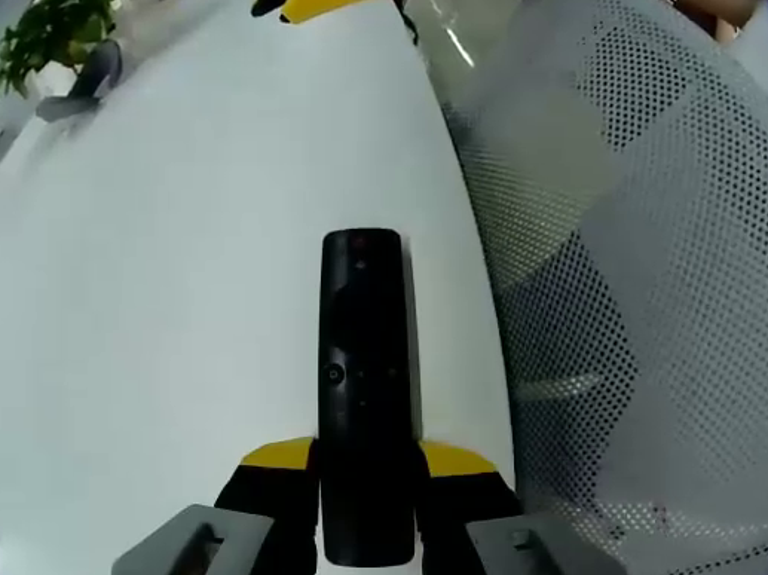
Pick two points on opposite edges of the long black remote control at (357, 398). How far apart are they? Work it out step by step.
Real size: about 3.4 cm
Opposite edges: (318, 398), (410, 398)
Size in pixels = 410 - 318 = 92 px
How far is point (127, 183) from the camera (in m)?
0.193
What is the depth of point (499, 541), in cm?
4.6
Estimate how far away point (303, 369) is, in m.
0.138
